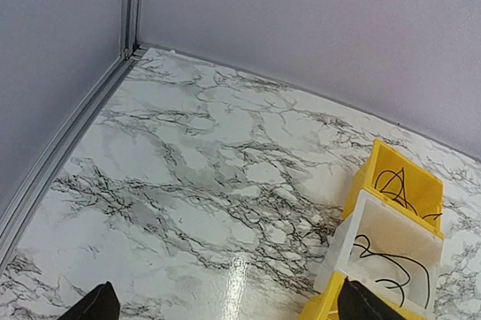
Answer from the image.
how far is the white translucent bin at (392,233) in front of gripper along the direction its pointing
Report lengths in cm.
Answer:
20 cm.
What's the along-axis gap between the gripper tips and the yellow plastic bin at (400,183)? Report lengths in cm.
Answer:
29 cm.
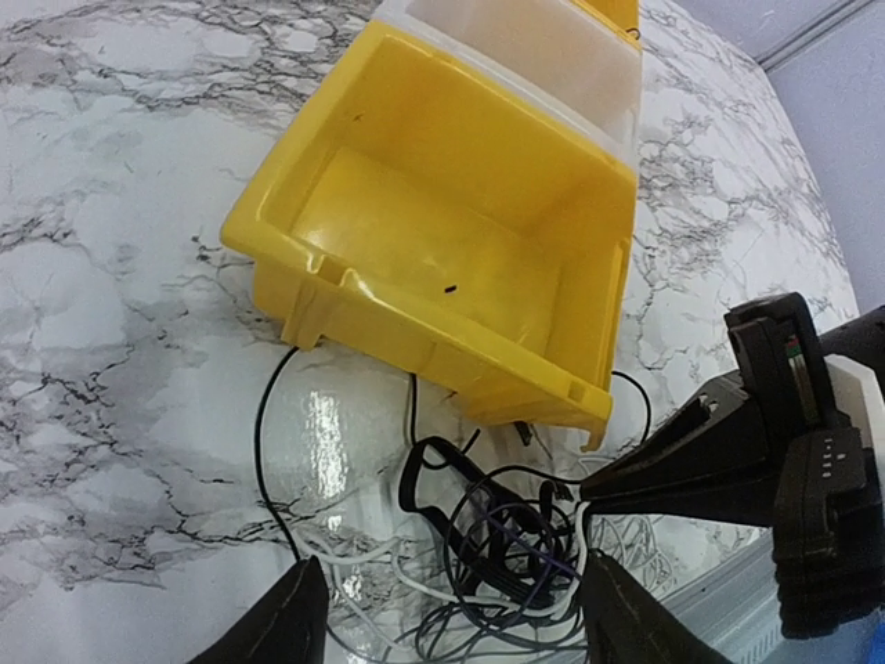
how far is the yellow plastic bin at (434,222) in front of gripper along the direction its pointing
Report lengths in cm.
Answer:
18 cm.
